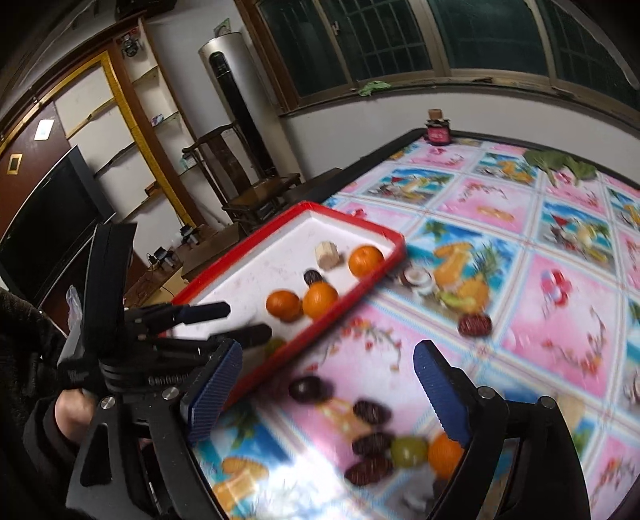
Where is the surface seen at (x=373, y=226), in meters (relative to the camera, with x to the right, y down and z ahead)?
(0.054, -0.057, 0.278)

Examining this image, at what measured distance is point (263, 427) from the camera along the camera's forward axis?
175 mm

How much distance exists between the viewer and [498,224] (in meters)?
0.247

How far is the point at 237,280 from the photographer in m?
0.338

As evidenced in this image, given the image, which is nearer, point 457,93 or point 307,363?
point 307,363

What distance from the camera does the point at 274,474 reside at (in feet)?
0.465

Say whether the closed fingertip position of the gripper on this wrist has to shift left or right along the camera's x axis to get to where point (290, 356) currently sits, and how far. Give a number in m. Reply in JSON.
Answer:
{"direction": "left", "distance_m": 0.033}

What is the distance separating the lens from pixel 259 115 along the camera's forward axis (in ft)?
5.055

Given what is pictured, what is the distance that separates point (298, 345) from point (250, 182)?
68.73 inches

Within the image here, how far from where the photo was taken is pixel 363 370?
0.625 feet

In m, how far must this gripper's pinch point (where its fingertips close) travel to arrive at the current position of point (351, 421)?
0.082

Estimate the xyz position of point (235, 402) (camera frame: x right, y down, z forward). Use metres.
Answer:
(-0.086, 0.120, 0.200)

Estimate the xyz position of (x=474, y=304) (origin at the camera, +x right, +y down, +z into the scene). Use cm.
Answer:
(13.4, 2.6, 19.4)

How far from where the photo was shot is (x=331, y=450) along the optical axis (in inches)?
5.83

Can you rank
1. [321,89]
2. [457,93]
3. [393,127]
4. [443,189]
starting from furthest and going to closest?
[321,89]
[393,127]
[457,93]
[443,189]

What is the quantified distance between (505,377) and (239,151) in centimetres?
190.4

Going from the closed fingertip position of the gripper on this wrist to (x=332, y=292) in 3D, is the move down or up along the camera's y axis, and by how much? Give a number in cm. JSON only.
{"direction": "up", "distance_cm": 2.2}

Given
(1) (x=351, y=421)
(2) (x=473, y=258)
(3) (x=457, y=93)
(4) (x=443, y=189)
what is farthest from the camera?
(3) (x=457, y=93)

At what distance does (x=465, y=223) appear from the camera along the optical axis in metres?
0.269

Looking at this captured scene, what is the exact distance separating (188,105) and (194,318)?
1.968 m

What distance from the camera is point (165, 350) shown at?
0.129m

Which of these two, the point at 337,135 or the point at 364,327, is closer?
the point at 364,327

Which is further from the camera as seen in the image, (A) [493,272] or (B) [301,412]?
(A) [493,272]

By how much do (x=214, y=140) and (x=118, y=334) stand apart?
166.4 centimetres

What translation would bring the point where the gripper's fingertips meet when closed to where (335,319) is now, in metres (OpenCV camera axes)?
(0.008, 0.006, 0.107)

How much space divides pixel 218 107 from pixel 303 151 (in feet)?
2.711

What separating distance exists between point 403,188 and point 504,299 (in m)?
0.259
